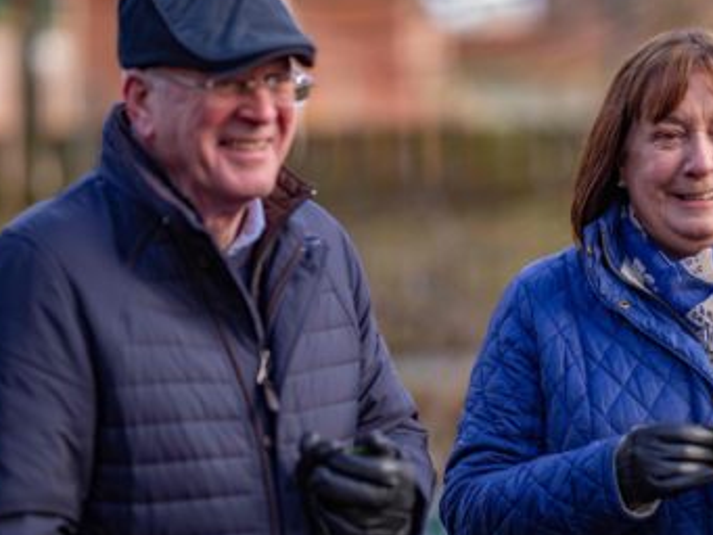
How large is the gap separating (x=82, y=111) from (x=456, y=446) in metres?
13.7

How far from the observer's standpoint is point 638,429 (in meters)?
3.30

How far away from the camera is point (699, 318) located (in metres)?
3.50

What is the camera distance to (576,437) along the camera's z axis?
350cm

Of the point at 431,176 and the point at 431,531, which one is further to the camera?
the point at 431,176

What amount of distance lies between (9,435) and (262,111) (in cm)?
61

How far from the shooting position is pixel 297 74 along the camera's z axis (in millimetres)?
3319

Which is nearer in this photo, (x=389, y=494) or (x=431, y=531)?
(x=389, y=494)

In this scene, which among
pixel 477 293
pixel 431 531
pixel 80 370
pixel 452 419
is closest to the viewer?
pixel 80 370

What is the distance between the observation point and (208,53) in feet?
10.4

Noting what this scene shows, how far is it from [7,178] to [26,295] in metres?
9.04

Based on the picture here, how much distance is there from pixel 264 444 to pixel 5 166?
30.1 feet

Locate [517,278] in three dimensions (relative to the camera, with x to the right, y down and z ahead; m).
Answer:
(0.28, 0.02, 3.69)

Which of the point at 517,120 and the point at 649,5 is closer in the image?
the point at 649,5

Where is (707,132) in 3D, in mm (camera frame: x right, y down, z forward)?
(584, -225, 3558)

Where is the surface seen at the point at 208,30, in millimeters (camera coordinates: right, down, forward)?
(-219, -351, 3201)

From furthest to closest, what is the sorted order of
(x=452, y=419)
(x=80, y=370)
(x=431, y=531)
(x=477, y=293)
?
(x=477, y=293), (x=452, y=419), (x=431, y=531), (x=80, y=370)

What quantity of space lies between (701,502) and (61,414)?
1.04 m

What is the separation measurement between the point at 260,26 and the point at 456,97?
95.4 ft

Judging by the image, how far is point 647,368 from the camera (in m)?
3.50

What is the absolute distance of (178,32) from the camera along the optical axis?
320 cm

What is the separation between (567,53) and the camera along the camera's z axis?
45.2 ft

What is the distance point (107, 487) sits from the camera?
10.5 ft
